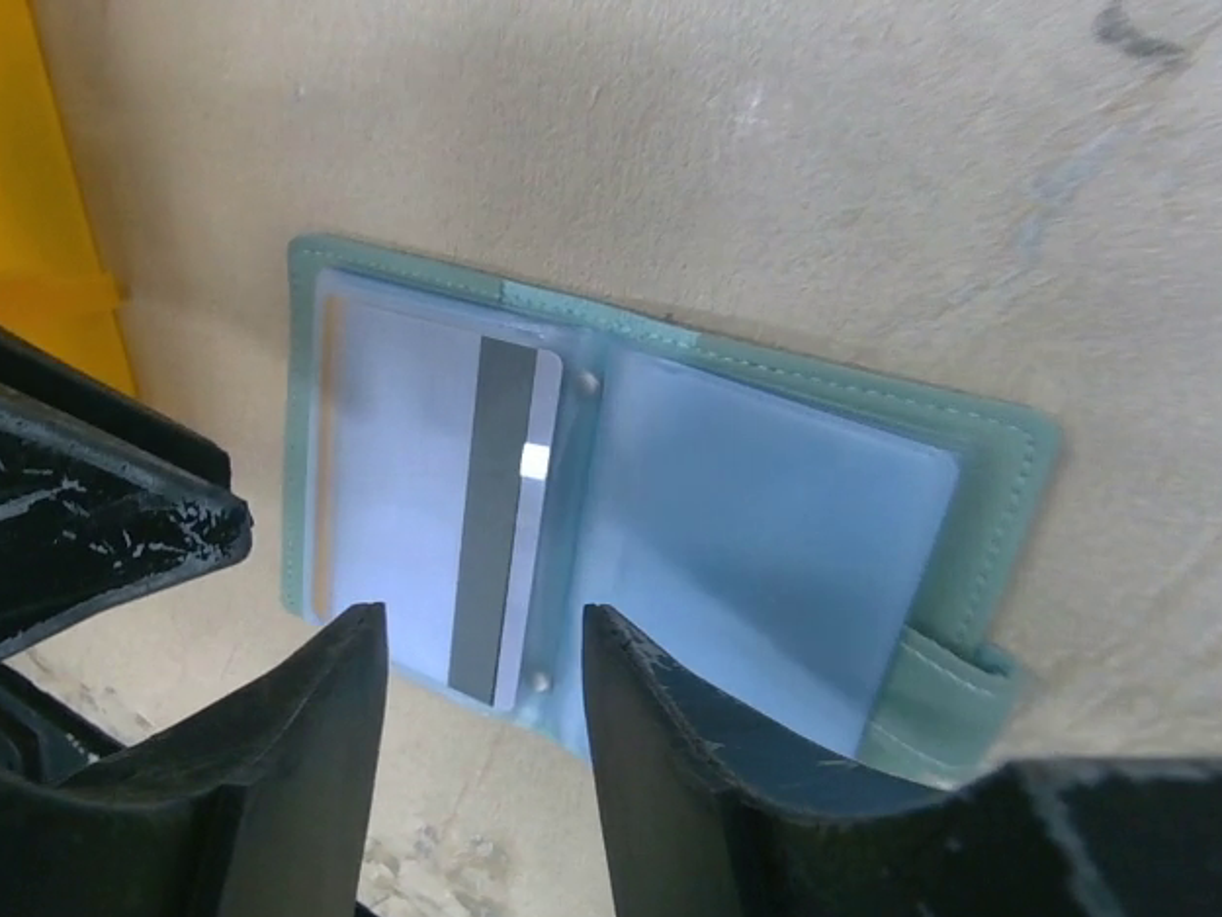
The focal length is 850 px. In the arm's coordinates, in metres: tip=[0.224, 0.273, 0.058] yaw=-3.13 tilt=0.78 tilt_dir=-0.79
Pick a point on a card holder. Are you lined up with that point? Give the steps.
Card holder: pixel (501, 411)
Where the gripper would land, going straight down: (583, 565)
Error right in the picture ~ -0.018 m
Error up in the picture ~ 0.031 m
Picture right, in the arm's axes = (cos(yaw), sin(yaw)) = (cos(-3.13), sin(-3.13)) = (-1.000, -0.012)
Picture up, in the arm's axes = (-sin(yaw), cos(yaw)) = (0.012, -1.000)
Move = error right * picture right + error up * picture up = -0.018 * (-1.000, -0.012) + 0.031 * (0.012, -1.000) = (0.018, -0.031) m
Target = tip + move = (0.224, 0.273) + (0.018, -0.031) = (0.242, 0.242) m
Distance to move = sqrt(0.018**2 + (-0.031)**2) = 0.036 m
Lined up (within 0.02 m)? 0.036 >= 0.02, so no
